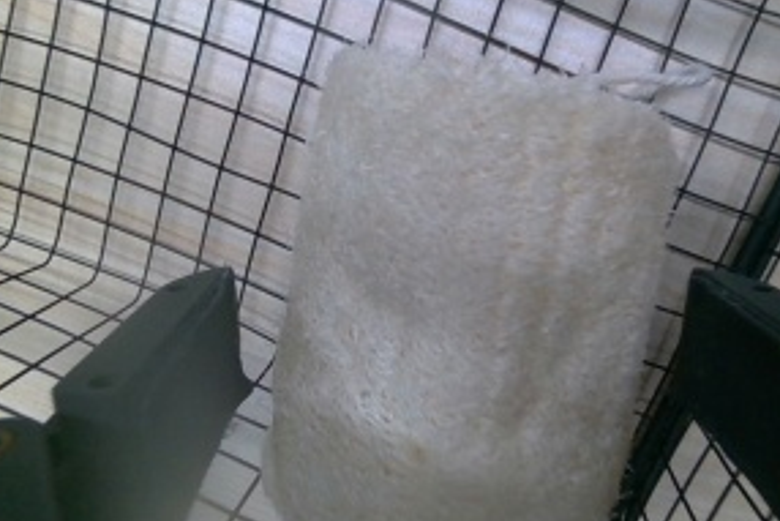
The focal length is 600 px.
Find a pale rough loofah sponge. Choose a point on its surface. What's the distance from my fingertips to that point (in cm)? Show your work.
Where the fingertips would meet: at (452, 298), depth ≈ 11.2 cm
Pale rough loofah sponge: at (470, 334), depth ≈ 8.2 cm
Forward = object depth − fingertip depth = 8.2 − 11.2 = -3.0 cm
Right of the fingertips ≈ 0.0 cm
Down from the fingertips ≈ 0.3 cm
Straight-line distance = √(forward² + right² + down²) = √((-3.0)² + 0.0² + 0.3²) = 3.0 cm
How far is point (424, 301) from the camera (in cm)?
8.3
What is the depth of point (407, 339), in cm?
8.5
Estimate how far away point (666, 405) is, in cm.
14.0
